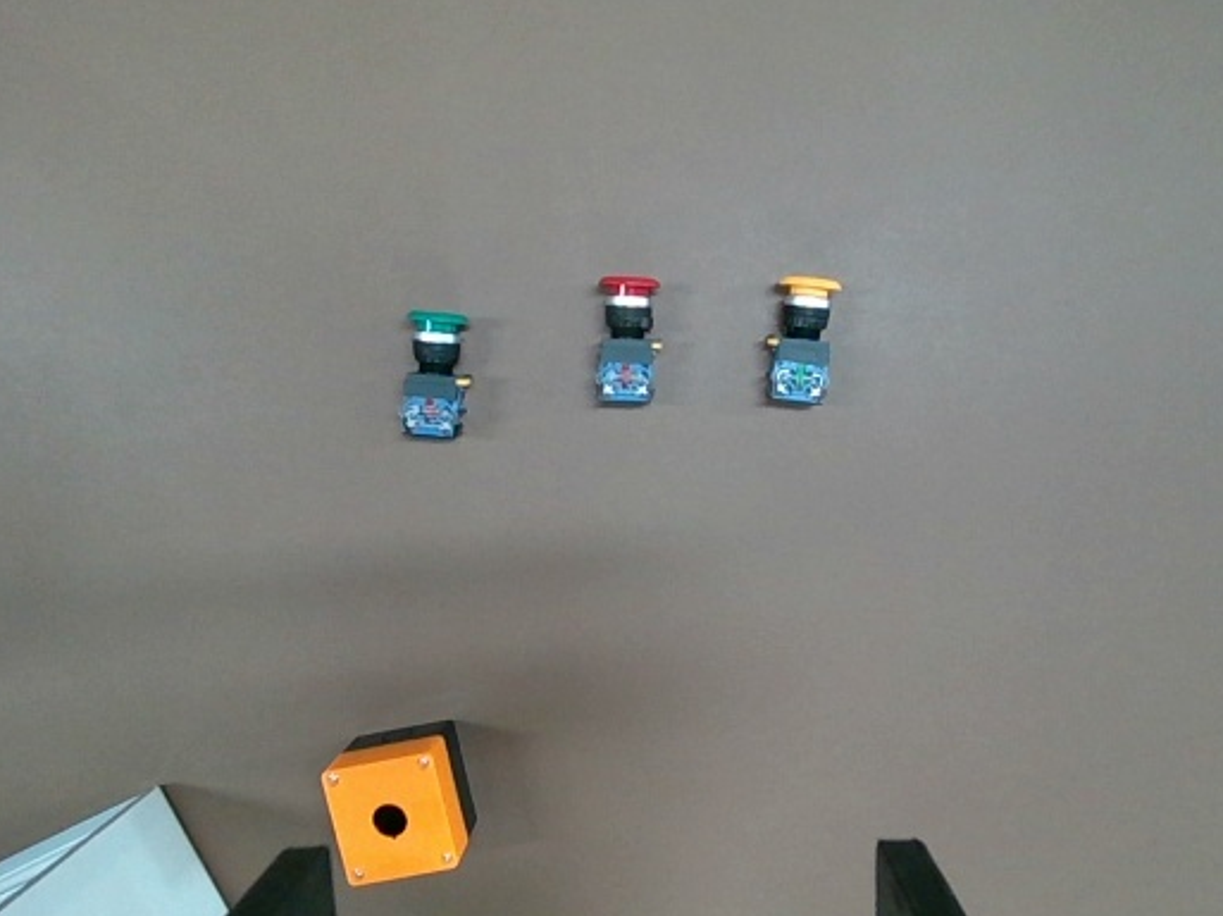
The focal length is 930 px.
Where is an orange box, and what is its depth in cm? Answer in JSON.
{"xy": [399, 788], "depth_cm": 57.8}
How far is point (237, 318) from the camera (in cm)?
60.2
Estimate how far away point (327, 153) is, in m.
0.59
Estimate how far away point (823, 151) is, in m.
0.59
